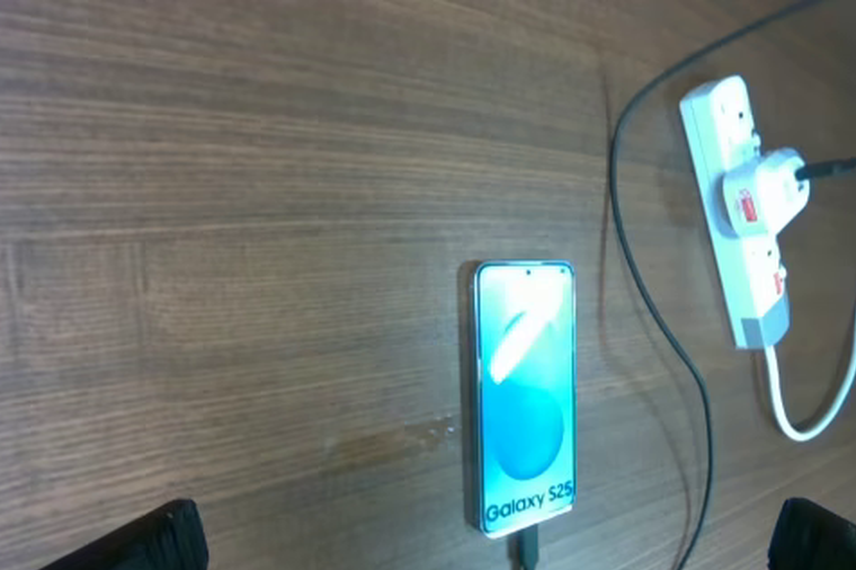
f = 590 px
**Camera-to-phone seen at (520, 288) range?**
It's 31.6 centimeters away.

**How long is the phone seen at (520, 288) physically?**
It comes to about 14.7 centimeters.

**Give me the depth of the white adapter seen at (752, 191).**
Close to 38.8 centimeters.

